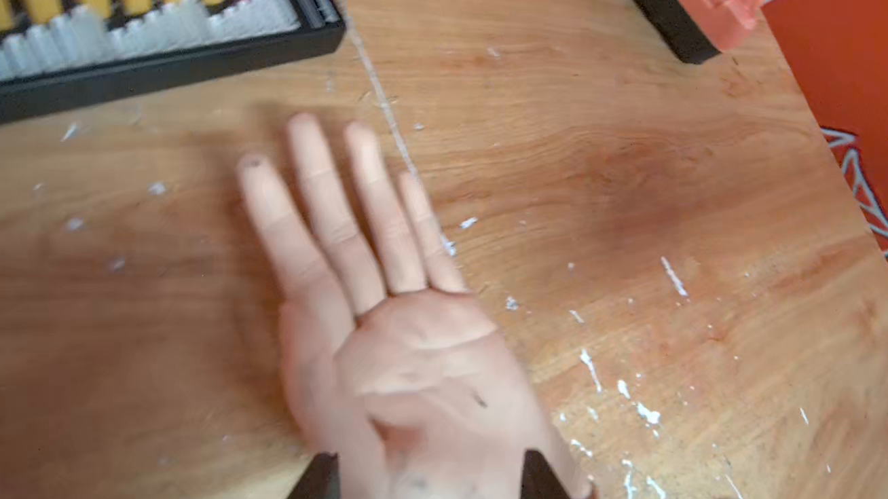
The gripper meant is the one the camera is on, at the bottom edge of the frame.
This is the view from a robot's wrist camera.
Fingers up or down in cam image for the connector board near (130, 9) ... up
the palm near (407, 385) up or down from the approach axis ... down
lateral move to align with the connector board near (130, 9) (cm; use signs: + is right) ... -11
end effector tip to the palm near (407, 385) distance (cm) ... 6
